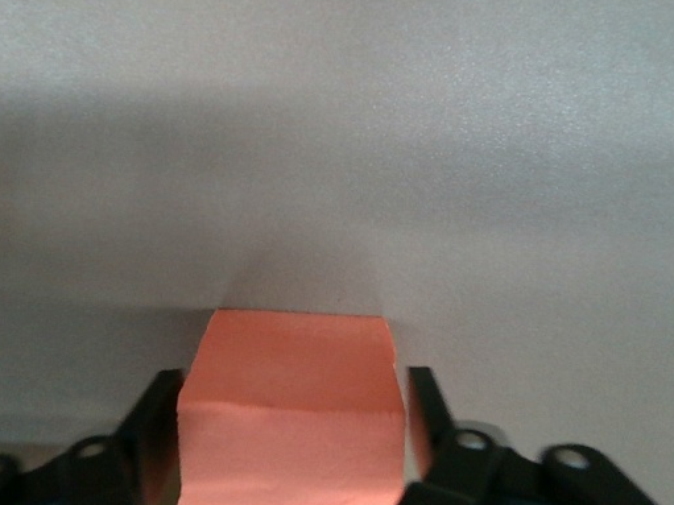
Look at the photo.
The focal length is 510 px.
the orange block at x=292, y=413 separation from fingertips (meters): 0.032
